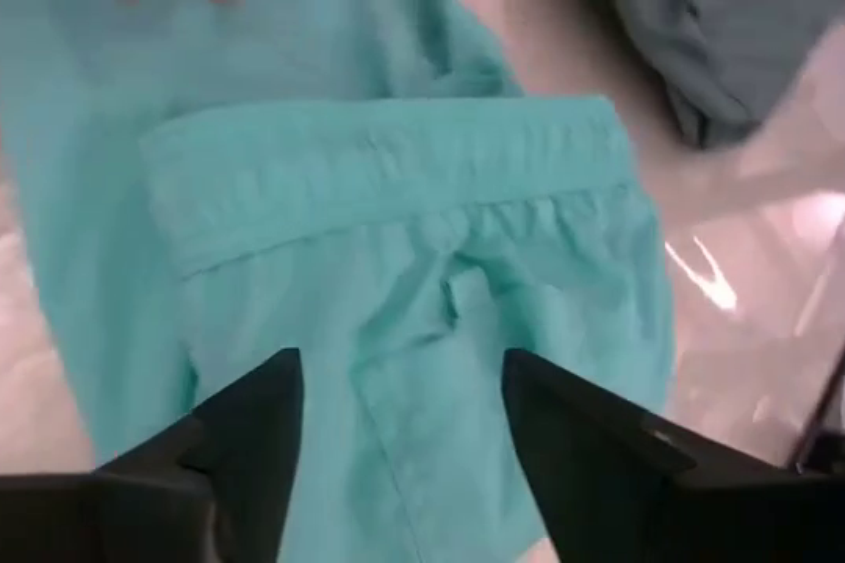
How far is the teal cloth at (402, 235) from where the fingertips are?
1: 94 mm
2: 46 mm
3: 22 mm
4: 194 mm
1
Move the jaws to point at the waistband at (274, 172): how far each way?
1: left by 39 mm, up by 33 mm
2: right by 39 mm, down by 33 mm
3: left by 39 mm, down by 33 mm
4: right by 39 mm, up by 33 mm
1
How far off are the gripper fingertips from the garment at (725, 47)?
1: 351 mm
2: 611 mm
1
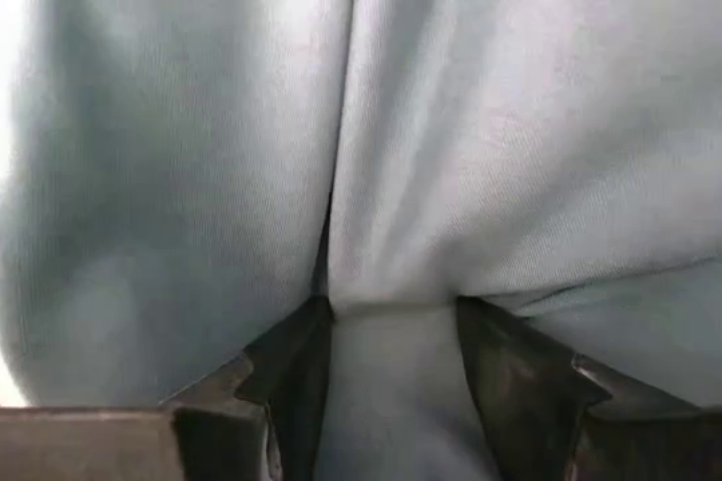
How far is the garment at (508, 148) from where the fingertips are?
1: 49 mm
2: 14 mm
3: 26 mm
4: 92 mm
1
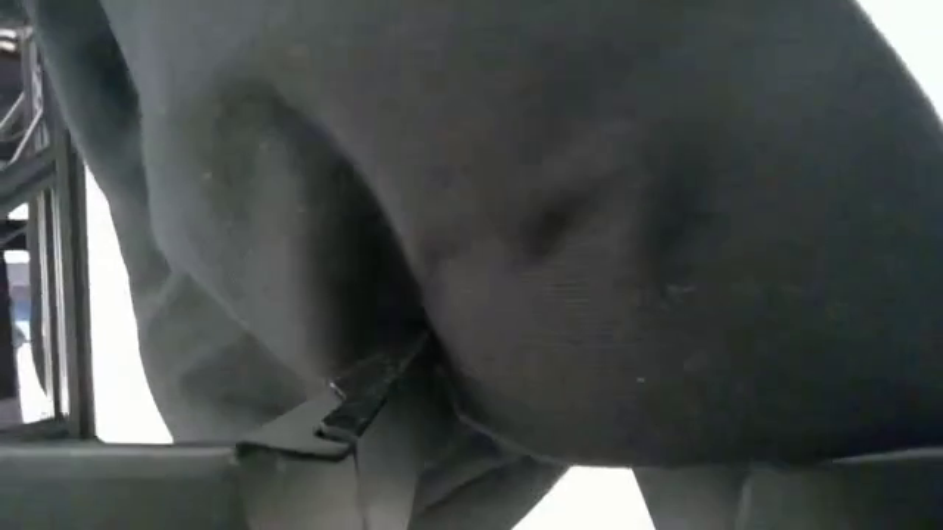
How far is the black garment at (610, 184) from where the fingertips are?
1: 48 mm
2: 34 mm
1
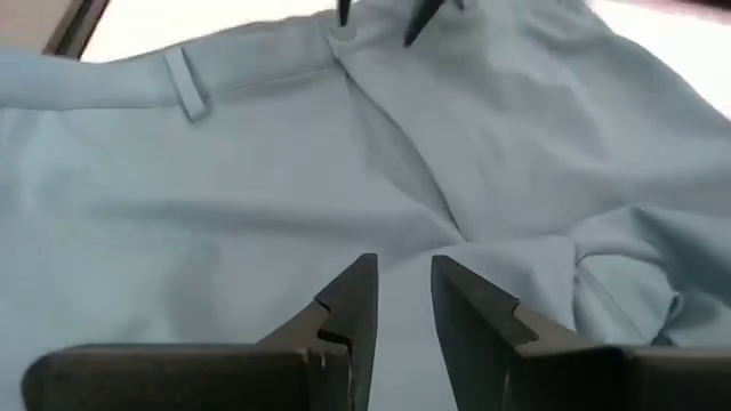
How far is the cloth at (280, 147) from where the fingertips are?
1: 160 mm
2: 306 mm
1
